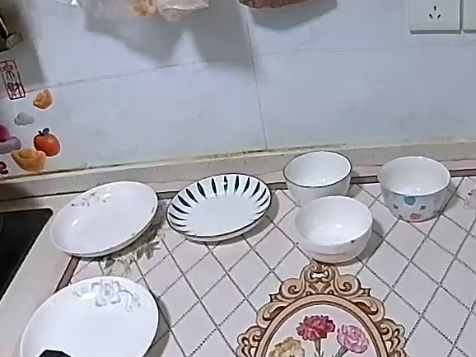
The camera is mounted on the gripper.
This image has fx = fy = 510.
Operator: If the robot turns its camera a little to the right, does the bowl @ (335, 227) move toward the middle of the view?
Robot: yes
Operator: Which half of the photo should I crop off to remove the bowl @ (335, 227), right or left?
Robot: right
